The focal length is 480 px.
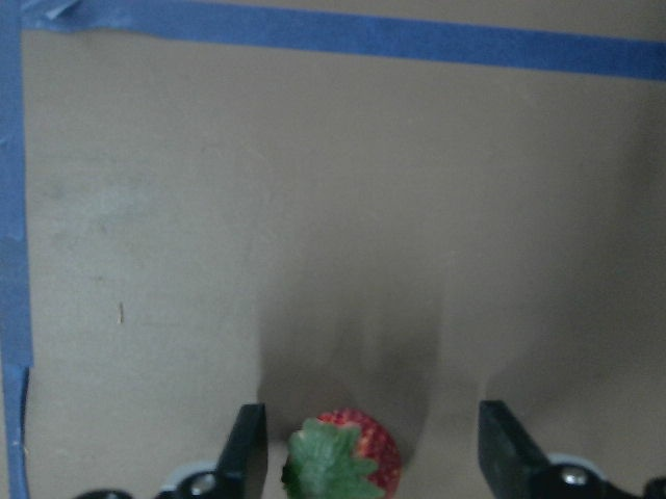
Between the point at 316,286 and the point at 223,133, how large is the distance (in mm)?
51

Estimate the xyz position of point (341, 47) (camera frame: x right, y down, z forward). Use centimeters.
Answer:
(0.2, -5.5, 13.1)

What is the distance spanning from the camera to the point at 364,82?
5.22 inches

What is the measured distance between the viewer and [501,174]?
0.453 ft

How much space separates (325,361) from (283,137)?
0.225 ft

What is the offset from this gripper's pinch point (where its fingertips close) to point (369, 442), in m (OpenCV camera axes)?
(-0.002, -0.005, -0.028)

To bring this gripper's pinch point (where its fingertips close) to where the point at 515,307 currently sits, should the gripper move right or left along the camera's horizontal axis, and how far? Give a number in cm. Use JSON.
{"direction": "right", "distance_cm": 4.3}

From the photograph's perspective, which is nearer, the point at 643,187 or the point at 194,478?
the point at 194,478

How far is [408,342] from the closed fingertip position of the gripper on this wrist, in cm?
3.4

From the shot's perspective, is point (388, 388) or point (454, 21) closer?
point (454, 21)

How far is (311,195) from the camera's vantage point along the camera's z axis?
0.455ft

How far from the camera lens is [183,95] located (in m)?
0.133

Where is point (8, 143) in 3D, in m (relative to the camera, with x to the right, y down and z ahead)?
(-0.091, -0.030, 0.135)

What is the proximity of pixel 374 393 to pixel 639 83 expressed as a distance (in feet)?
0.387

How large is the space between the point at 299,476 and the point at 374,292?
0.180 ft

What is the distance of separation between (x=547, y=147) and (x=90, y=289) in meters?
0.140

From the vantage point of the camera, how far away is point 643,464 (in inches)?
6.22

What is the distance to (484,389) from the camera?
15.2cm

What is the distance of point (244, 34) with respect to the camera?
130 millimetres

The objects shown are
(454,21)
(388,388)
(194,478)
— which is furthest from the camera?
(388,388)

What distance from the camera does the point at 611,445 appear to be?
156 millimetres

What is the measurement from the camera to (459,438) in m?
0.155

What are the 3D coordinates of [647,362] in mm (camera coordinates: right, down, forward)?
(98, 35, 151)

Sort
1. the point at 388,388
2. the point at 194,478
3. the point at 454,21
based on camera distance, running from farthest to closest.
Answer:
the point at 388,388 → the point at 454,21 → the point at 194,478

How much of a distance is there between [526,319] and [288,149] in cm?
8.8

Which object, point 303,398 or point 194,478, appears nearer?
point 194,478
